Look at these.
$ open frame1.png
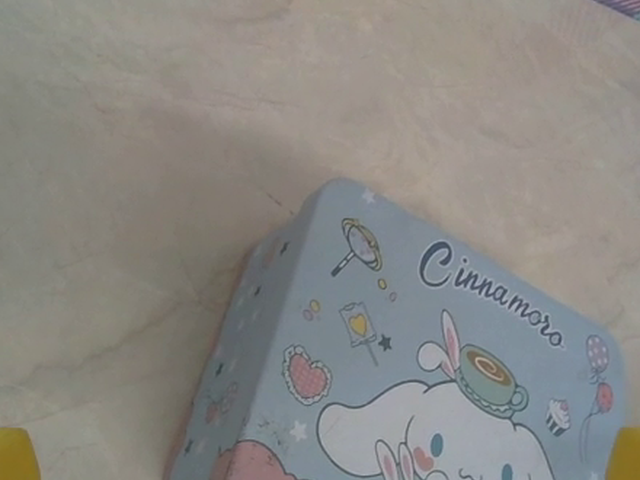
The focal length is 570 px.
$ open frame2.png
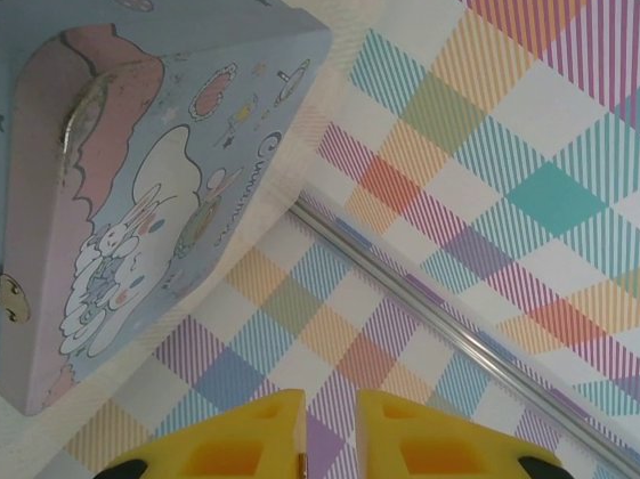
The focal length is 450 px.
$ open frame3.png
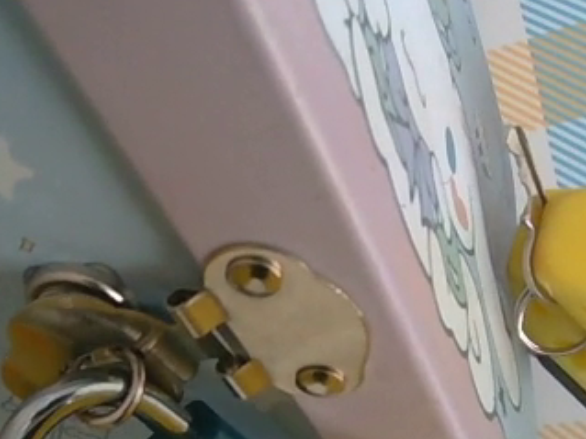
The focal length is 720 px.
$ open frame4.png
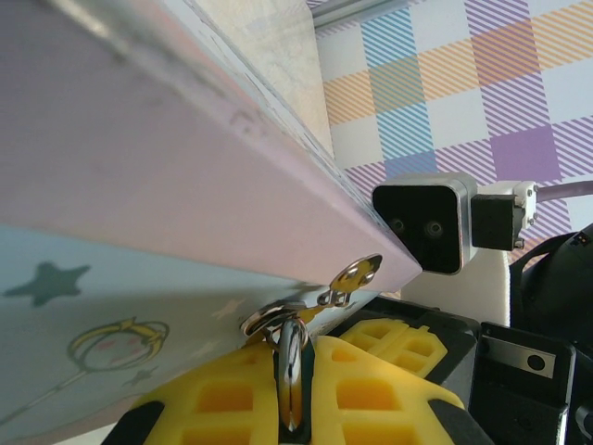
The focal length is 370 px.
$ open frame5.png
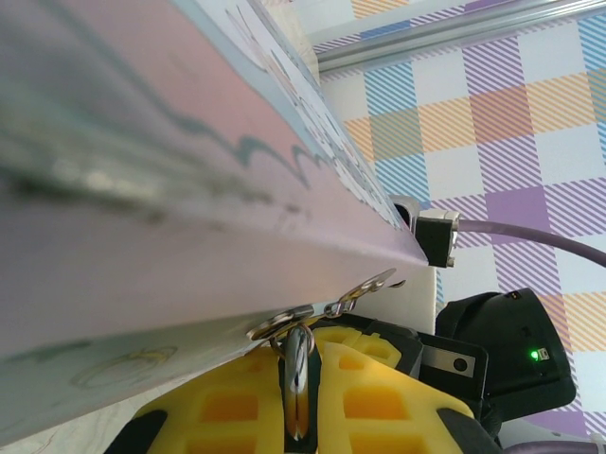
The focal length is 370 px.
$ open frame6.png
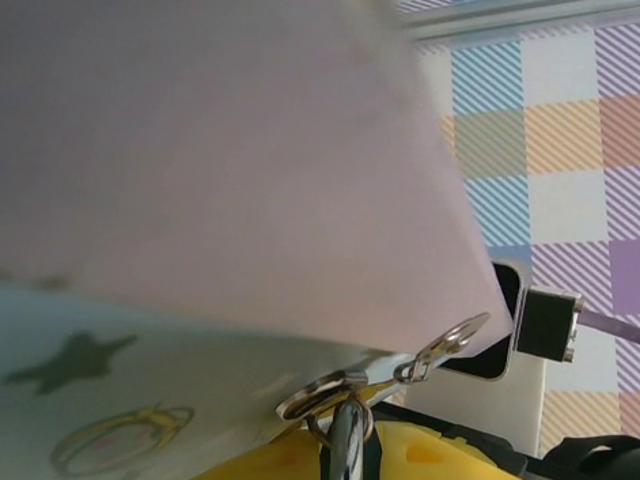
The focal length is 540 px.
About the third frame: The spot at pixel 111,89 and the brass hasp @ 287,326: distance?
2.7 centimeters.

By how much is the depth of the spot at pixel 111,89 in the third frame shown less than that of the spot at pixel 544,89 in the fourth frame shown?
52.1 centimeters.

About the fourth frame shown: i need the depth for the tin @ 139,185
4.3 centimeters.

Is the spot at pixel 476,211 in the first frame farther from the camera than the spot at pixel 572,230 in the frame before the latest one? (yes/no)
No.

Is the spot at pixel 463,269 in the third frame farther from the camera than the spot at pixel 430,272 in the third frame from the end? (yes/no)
No.

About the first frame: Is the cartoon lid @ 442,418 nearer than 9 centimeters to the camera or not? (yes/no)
No.

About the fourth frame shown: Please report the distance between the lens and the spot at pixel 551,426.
13.9 centimeters.

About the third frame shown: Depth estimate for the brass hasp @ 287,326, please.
6.5 centimeters.

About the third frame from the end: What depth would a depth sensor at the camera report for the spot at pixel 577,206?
55.4 centimeters.

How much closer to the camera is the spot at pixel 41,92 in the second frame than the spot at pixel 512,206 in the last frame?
56.5 centimeters.

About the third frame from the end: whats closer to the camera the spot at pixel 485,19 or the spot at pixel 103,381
The spot at pixel 103,381.

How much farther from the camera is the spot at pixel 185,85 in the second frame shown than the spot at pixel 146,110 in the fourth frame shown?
8.0 centimeters.

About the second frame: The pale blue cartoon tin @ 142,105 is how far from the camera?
10.7 centimeters.

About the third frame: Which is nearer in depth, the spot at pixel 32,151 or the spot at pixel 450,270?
The spot at pixel 32,151.

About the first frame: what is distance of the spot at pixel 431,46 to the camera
39.9 centimeters.

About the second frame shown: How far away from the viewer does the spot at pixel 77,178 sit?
10.5 centimeters.

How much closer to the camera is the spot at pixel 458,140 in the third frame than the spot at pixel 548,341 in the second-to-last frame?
10.4 centimeters.

